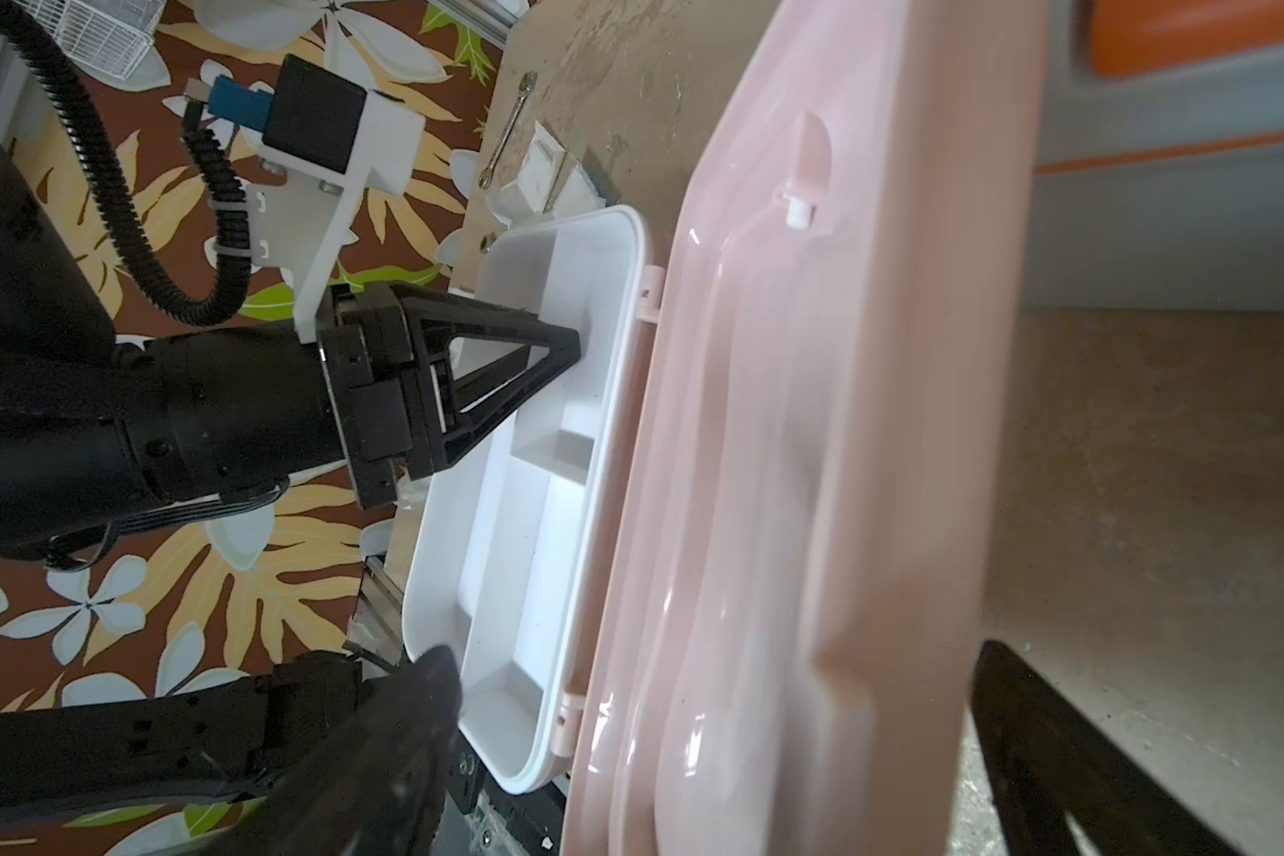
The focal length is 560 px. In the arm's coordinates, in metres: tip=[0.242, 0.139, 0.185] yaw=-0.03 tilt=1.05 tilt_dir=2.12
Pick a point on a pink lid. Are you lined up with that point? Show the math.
Pink lid: at (805, 750)
Where the gripper would land, going straight down: (1027, 624)
Gap right in the picture ~ 0.026 m (measured parallel to the ground, though from here the point appears left of the landing spot)
Gap up in the picture ~ -0.004 m
Picture right, in the arm's axes = (cos(yaw), sin(yaw)) = (cos(-0.03), sin(-0.03)) = (1.000, -0.030)
Picture up, in the arm's axes = (-sin(yaw), cos(yaw)) = (0.030, 1.000)
Move = gap right * picture right + gap up * picture up = 0.026 * (1.000, -0.030) + (-0.004) * (0.030, 1.000) = (0.026, -0.005) m
Goal = tip + move = (0.242, 0.139) + (0.026, -0.005) = (0.268, 0.134) m
Distance to move = sqrt(0.026**2 + (-0.005)**2) = 0.026 m
Lined up (within 0.02 m)? 0.026 >= 0.02, so no
